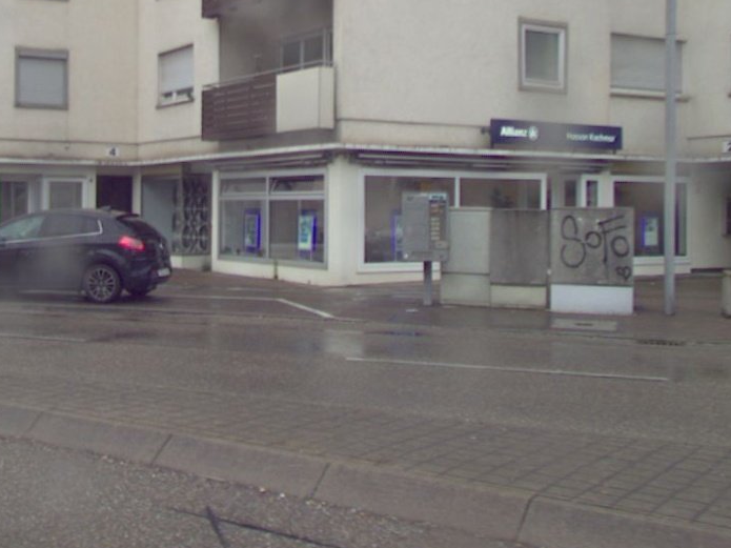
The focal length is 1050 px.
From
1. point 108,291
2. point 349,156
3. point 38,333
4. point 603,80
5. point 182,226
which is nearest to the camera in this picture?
point 38,333

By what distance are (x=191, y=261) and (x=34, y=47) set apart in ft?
21.8

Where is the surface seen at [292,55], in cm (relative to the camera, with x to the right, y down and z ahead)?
(-173, -506, 2491)

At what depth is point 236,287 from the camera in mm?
21319

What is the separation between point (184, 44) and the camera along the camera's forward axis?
25.0 meters

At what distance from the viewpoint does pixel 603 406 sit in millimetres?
16015

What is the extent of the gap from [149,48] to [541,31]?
9.85 m

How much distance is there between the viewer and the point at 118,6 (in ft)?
87.7

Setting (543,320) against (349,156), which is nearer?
(543,320)

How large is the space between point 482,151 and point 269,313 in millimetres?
8016

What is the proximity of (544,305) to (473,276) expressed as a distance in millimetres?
1081

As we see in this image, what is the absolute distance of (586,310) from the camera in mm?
16067

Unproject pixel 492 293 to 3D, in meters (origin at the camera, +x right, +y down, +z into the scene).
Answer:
(1.83, 0.27, 16.42)

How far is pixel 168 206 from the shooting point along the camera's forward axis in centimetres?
2766

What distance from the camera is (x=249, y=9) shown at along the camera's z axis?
22.5 meters

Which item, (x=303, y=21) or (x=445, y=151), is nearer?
(x=445, y=151)

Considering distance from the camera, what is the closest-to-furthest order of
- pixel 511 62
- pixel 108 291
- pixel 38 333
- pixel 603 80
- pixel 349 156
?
1. pixel 38 333
2. pixel 108 291
3. pixel 349 156
4. pixel 511 62
5. pixel 603 80

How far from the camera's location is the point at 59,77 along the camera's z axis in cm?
2579

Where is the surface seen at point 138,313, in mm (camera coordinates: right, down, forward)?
(-3407, 598, 15563)

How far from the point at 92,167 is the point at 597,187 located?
12111 millimetres

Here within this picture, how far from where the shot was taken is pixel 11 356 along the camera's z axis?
10084 millimetres

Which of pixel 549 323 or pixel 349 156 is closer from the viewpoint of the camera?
pixel 549 323

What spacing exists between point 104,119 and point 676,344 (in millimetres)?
17220
